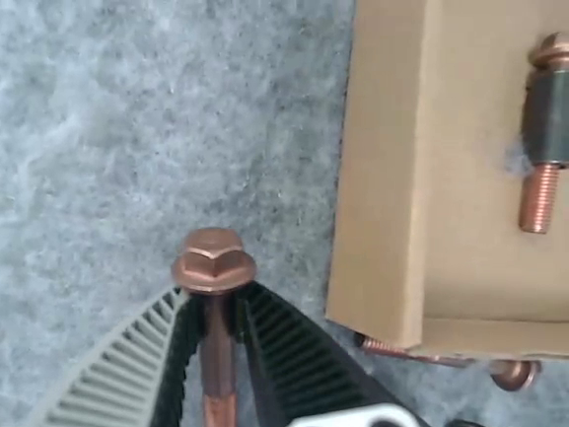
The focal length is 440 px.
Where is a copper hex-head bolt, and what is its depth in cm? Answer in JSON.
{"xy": [545, 110], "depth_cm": 17.4}
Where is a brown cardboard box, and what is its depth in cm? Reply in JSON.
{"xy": [438, 273], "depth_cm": 17.0}
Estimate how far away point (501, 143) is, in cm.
18.1
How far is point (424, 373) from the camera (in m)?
0.167
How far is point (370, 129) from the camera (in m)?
0.138
